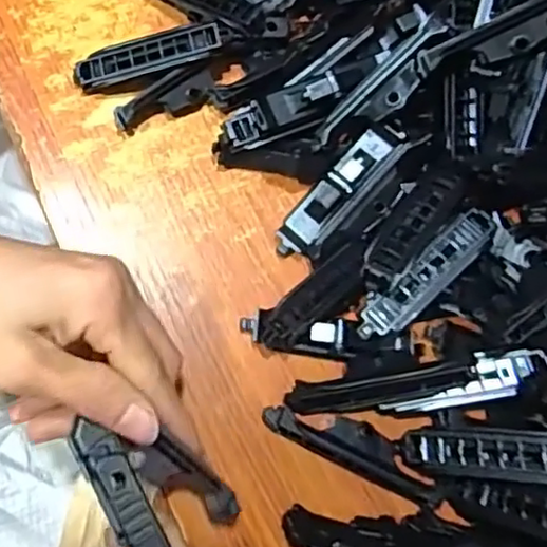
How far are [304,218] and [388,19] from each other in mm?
108

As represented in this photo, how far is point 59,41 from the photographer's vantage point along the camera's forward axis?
0.334 m

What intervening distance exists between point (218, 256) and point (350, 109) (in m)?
0.095

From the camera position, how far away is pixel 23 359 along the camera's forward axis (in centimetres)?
23.0

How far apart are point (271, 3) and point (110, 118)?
0.104 m

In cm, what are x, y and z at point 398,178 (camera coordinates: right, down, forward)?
(6.0, -4.7, 34.2)

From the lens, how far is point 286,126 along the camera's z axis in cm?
32.2

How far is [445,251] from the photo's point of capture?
326mm

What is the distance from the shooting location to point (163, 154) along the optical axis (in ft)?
1.107

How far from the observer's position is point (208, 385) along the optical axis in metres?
0.324

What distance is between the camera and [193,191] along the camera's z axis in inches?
13.28

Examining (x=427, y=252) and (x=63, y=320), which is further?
(x=427, y=252)

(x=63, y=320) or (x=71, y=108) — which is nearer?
(x=63, y=320)

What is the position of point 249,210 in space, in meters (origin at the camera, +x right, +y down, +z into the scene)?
(-0.012, -0.032, 0.342)

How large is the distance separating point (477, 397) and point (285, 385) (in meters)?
0.083

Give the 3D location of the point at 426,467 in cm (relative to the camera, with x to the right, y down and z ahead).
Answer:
(6.3, 8.1, 32.4)

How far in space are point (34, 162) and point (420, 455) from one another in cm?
22.6

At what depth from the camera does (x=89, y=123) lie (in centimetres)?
33.2

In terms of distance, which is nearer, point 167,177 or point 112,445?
point 112,445

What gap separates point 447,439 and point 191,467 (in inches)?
4.81

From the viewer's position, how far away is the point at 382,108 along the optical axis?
1.039ft
